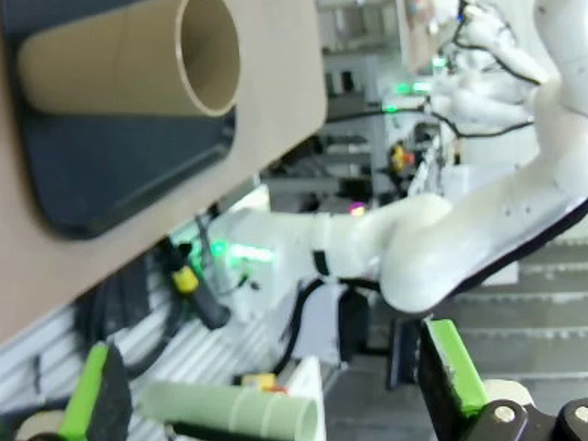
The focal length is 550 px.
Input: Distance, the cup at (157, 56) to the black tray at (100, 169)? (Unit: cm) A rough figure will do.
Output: 19 cm
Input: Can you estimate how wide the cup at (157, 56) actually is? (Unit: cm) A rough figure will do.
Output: 7 cm
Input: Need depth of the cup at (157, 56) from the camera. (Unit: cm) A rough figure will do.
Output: 32 cm
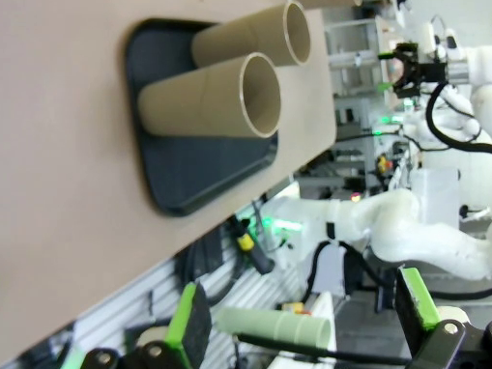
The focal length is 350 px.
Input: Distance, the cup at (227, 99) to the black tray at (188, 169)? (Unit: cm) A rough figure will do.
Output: 19 cm
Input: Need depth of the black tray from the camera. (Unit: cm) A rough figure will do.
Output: 48 cm
